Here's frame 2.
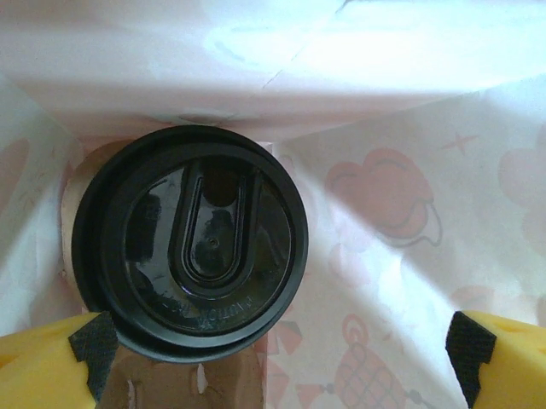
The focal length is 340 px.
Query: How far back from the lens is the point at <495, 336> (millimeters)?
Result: 74
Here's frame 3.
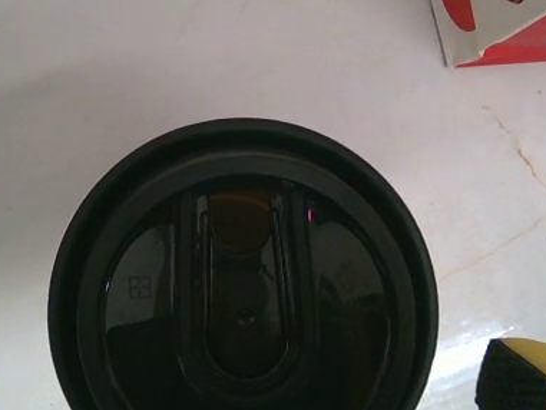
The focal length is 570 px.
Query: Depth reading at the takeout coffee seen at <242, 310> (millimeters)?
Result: 120
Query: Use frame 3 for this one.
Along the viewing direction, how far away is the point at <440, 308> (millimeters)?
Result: 248
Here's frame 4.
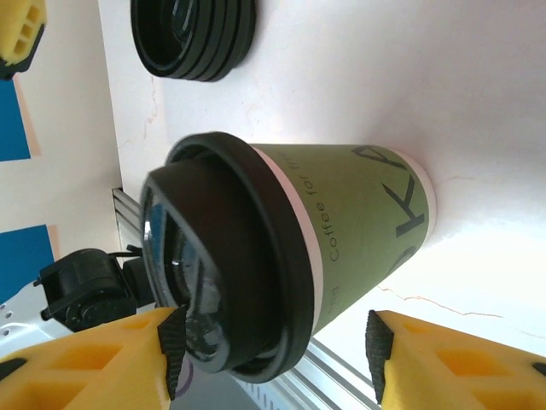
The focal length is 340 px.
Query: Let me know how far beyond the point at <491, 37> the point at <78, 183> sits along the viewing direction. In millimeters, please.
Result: 505
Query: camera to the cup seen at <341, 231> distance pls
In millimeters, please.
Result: 104
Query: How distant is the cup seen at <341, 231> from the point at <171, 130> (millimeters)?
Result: 336
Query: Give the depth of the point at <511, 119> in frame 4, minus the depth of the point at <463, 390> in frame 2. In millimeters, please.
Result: 45
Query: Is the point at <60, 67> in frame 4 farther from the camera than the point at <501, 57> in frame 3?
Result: yes
